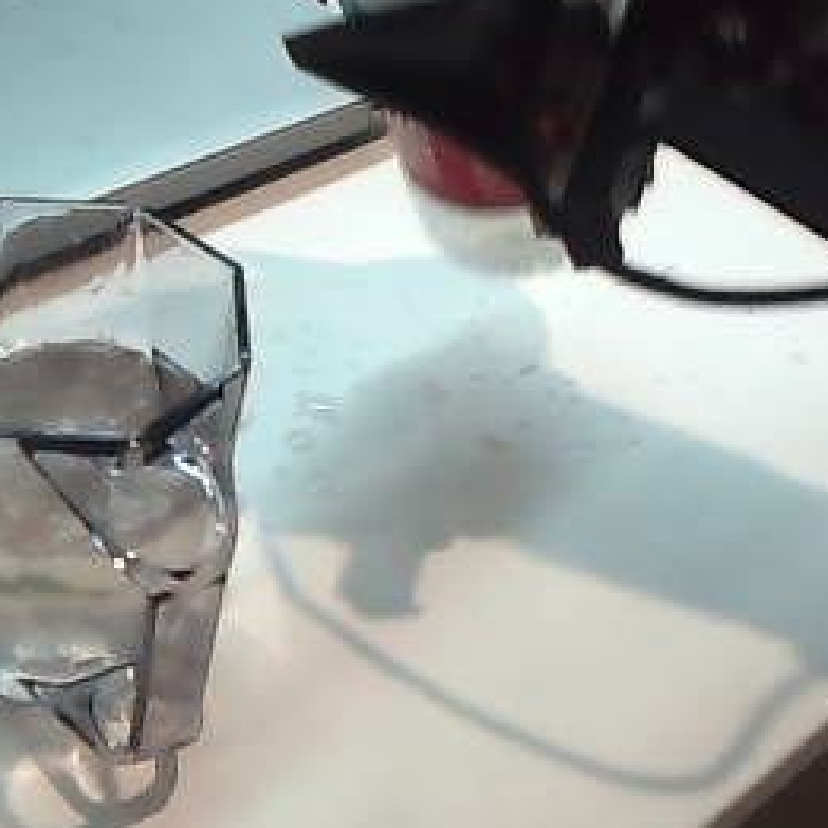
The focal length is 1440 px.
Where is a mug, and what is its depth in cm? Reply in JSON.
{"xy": [68, 471], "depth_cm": 26.9}
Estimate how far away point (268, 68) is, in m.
0.52
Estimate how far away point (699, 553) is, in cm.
39.7
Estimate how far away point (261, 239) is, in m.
0.48
